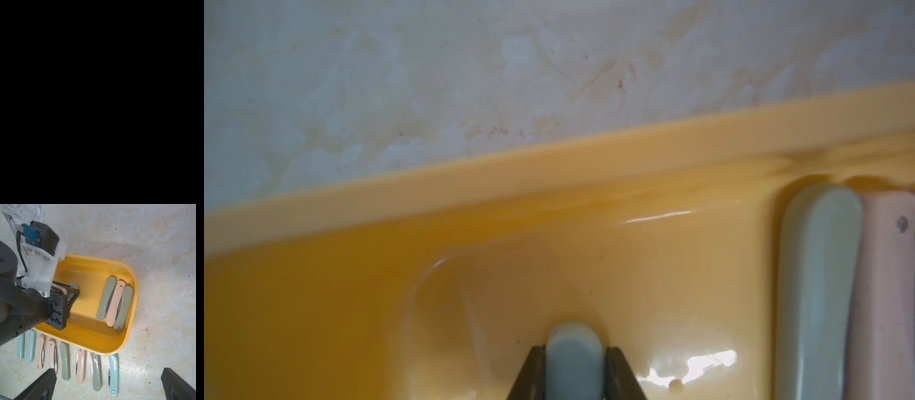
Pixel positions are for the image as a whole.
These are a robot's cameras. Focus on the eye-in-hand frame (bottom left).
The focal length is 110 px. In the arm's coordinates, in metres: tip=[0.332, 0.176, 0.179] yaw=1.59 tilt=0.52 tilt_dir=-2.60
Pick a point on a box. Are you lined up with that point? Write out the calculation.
Box: at (90, 338)
Where the gripper would land: (126, 335)
Gap right in the picture ≈ -0.083 m
Gap up in the picture ≈ -0.019 m
Picture right, in the arm's axes = (cos(yaw), sin(yaw)) = (cos(1.59), sin(1.59)) = (-0.019, 1.000)
Picture up, in the arm's axes = (-sin(yaw), cos(yaw)) = (-1.000, -0.019)
Move = gap right * picture right + gap up * picture up = -0.083 * (-0.019, 1.000) + (-0.019) * (-1.000, -0.019) = (0.021, -0.083) m
New position = tip + move = (0.332, 0.176) + (0.021, -0.083) = (0.353, 0.093) m
Length of the move = sqrt(0.021^2 + (-0.083)^2) = 0.086 m
Lined up (within 0.02 m)? 0.086 >= 0.02, so no
